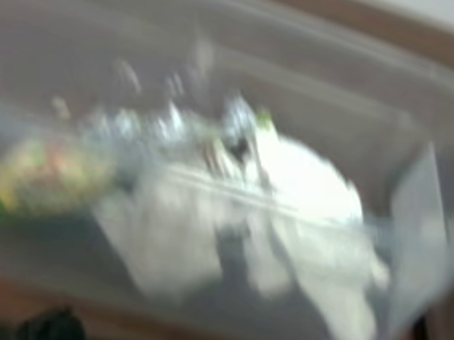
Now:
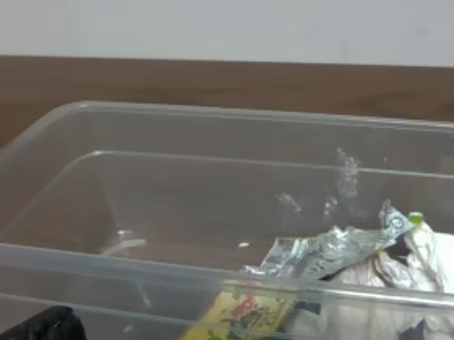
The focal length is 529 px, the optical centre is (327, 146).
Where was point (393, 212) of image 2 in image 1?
[239, 102]
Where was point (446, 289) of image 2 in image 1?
[278, 195]
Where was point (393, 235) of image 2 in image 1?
[234, 125]
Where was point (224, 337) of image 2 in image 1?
[11, 202]
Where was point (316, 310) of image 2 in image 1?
[131, 189]
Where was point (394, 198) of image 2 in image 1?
[245, 90]
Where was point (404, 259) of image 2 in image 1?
[240, 156]
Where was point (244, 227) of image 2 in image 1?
[63, 88]
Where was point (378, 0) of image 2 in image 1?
out of view
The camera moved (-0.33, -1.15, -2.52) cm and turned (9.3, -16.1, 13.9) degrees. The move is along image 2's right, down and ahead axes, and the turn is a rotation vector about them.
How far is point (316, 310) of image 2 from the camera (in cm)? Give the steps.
Match in image 1: (131, 189)
Lens distortion: small
Without the rotation = (131, 189) rotated by (-9.3, 16.1, -13.9) degrees = (309, 300)
Shift in y = 300 − 310 = -10 px
Pixels from centre = 300 − 146 = 154 px
Depth = (focal length × move down − pixels from centre × move ahead) / shift = (529 × (-1.15) − 154 × (-2.52)) / (-10) = (-608.35 − (-388.08)) / (-10) = -220.27 / (-10) = 22.0 cm
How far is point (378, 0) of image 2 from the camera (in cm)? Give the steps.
Match in image 1: out of view, so can't triangulate
Estimated depth ≈ 58.8 cm
